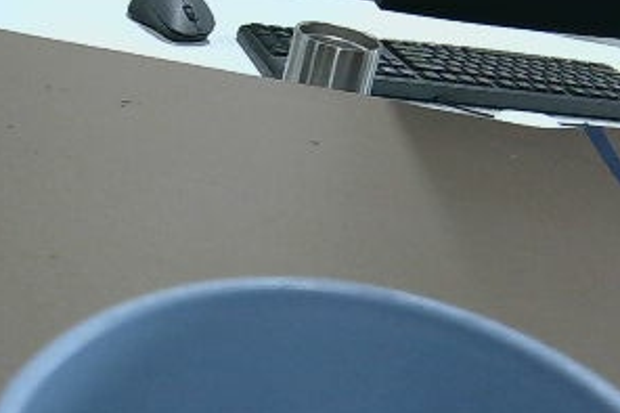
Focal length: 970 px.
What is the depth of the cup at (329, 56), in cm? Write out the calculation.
Real size ≈ 5.5 cm
Edges: (289, 49), (376, 64)
Apparent size = √((376 - 289)² + (64 - 49)²) = 88 px
Depth = focal length × real size / apparent size = 970 × 5.5 / 88 = 60.6 cm
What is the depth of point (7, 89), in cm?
49.3
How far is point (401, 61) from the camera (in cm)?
97.6
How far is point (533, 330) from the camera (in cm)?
37.3
